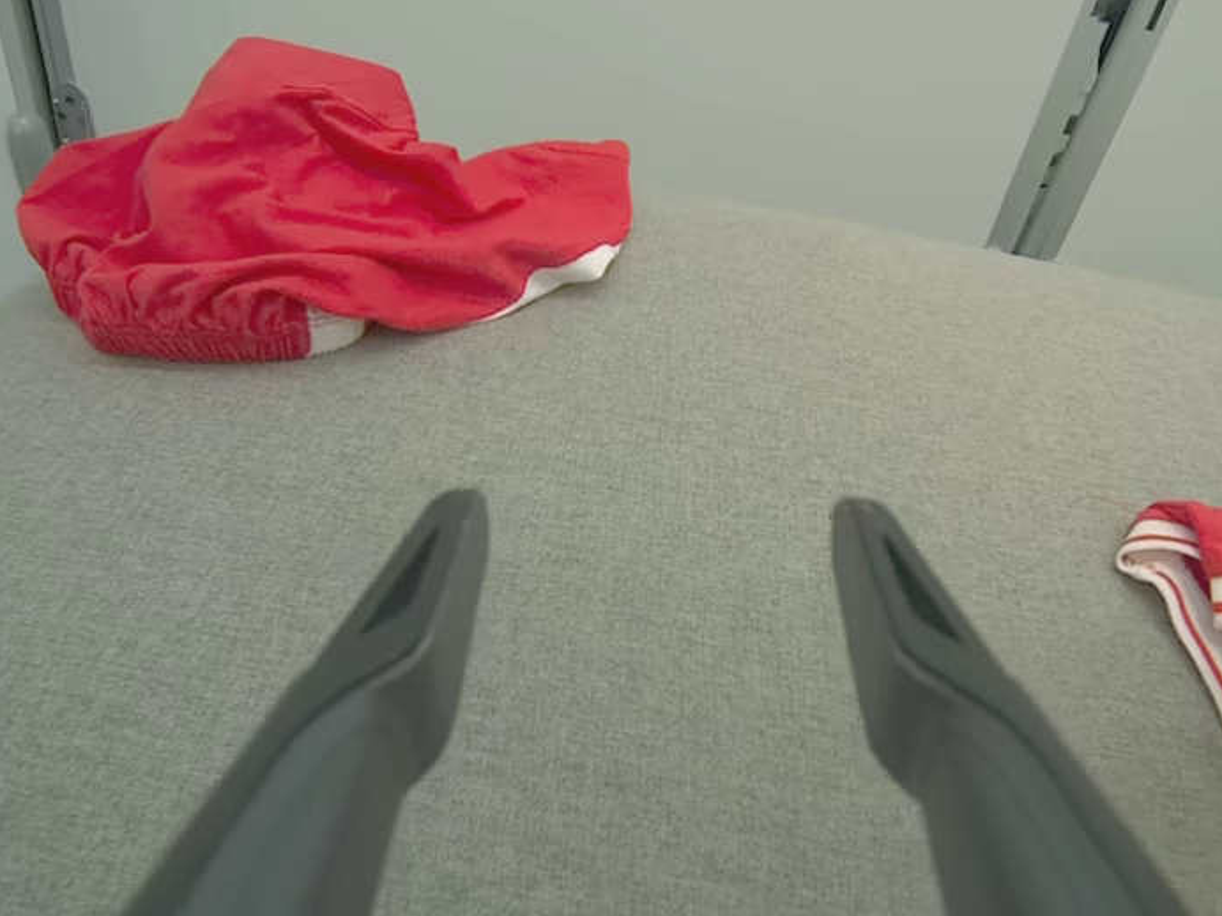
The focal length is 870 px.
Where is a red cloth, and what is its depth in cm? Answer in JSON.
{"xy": [229, 220], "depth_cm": 32.5}
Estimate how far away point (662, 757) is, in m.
0.23
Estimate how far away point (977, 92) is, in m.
0.81
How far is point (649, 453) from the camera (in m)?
0.30
